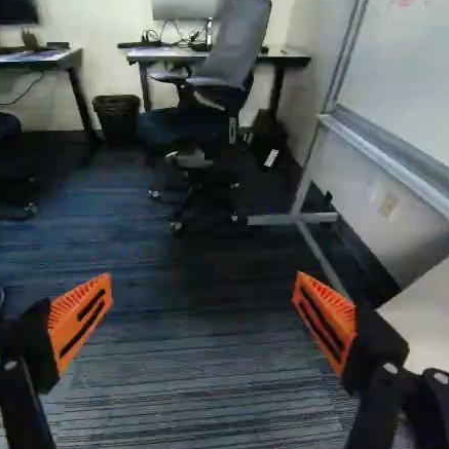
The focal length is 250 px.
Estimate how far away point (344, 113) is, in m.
0.93
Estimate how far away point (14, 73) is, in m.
1.97
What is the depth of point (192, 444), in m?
0.74
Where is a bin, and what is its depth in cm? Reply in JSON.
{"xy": [117, 120], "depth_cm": 205.3}
